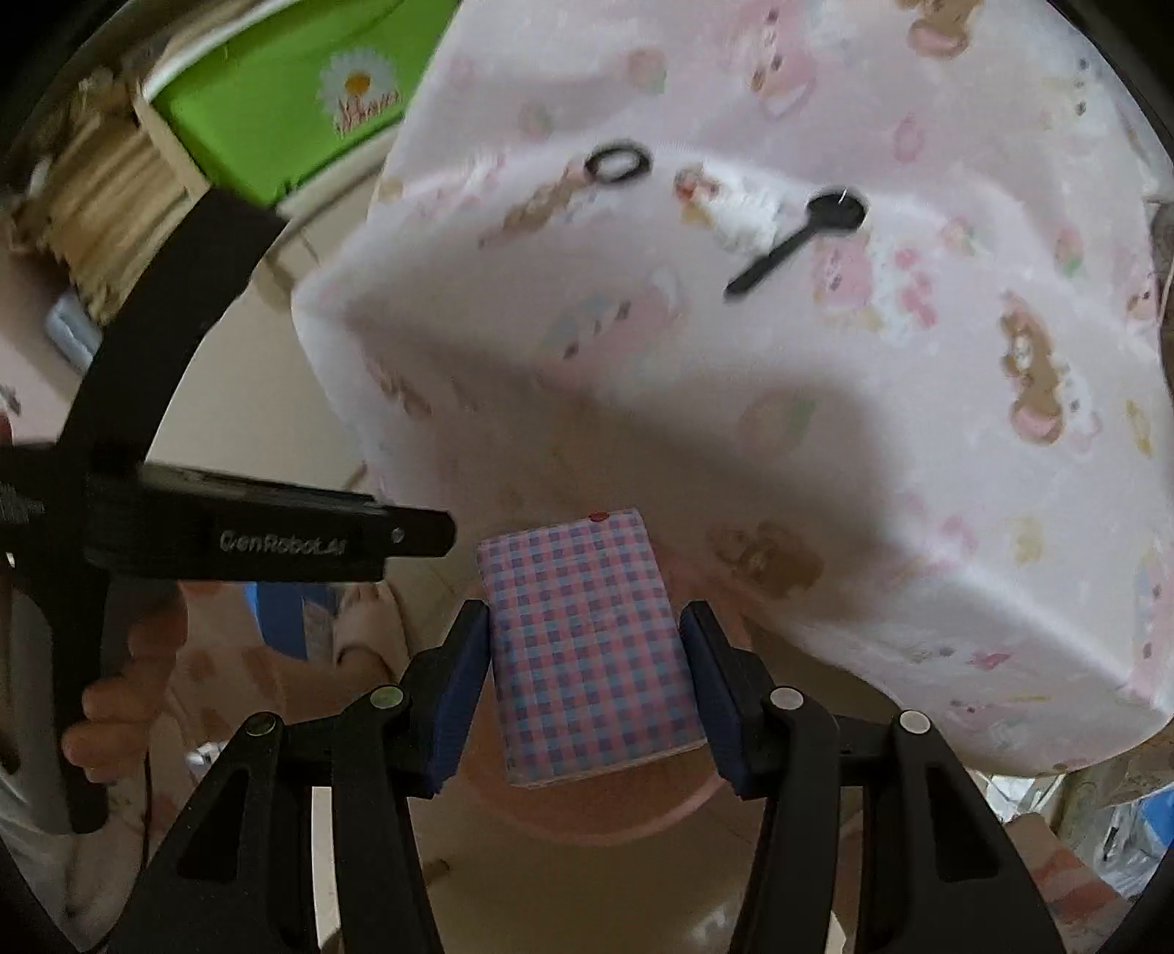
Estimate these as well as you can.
In this photo, the way the plaid pack at (593, 684) must go, left or right, to reach the black spoon at (841, 210) is right.
Going from the pink cartoon cloth at (915, 448) to the plaid pack at (593, 684) in camera left/right, up/down and forward/back terms: 10.4 cm left, 6.3 cm down and 0.8 cm back.
toward the black spoon at (841, 210), the camera-relative depth direction for the plaid pack at (593, 684): farther
In image terms, the vertical direction the pink cartoon cloth at (915, 448) must move to reach the black spoon at (841, 210) is up.
